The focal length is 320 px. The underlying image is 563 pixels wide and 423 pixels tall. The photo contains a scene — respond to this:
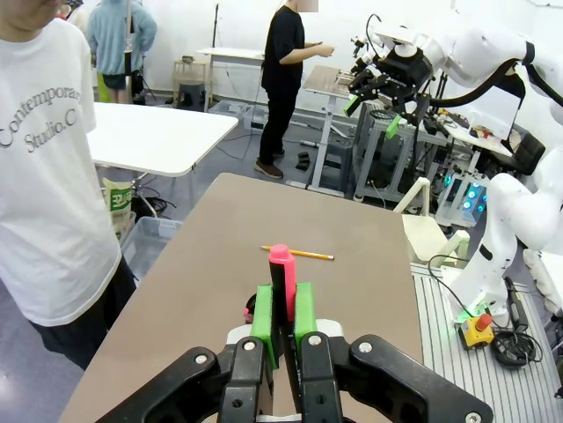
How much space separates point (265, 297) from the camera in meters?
0.136

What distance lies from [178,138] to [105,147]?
299 mm

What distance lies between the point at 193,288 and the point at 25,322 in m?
1.562

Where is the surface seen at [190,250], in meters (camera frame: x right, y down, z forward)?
(-0.218, 0.076, 0.724)

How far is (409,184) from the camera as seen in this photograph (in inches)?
106.97

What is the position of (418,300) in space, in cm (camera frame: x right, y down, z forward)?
(40.5, 24.6, 88.1)

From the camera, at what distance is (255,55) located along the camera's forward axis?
329.8cm

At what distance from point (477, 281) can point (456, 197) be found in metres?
2.121

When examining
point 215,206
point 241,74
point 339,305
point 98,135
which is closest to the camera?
point 339,305

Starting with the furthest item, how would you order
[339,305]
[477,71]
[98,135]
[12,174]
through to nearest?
[98,135], [339,305], [477,71], [12,174]

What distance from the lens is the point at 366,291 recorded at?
700mm

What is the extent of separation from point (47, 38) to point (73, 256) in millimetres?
427

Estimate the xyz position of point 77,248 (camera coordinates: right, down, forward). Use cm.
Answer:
(-42.6, 6.2, 56.4)

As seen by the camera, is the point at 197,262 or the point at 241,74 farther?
the point at 241,74

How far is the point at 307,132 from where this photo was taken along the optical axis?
4.006 metres

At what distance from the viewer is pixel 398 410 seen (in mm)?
85

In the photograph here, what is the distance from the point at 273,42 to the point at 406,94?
197.7cm

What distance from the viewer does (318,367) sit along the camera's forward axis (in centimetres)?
9.4

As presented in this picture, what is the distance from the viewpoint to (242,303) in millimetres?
628

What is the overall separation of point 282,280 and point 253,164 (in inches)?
120.71

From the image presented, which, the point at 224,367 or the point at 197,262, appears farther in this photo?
the point at 197,262

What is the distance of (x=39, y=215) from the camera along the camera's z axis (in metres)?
0.456

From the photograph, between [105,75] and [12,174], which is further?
[105,75]
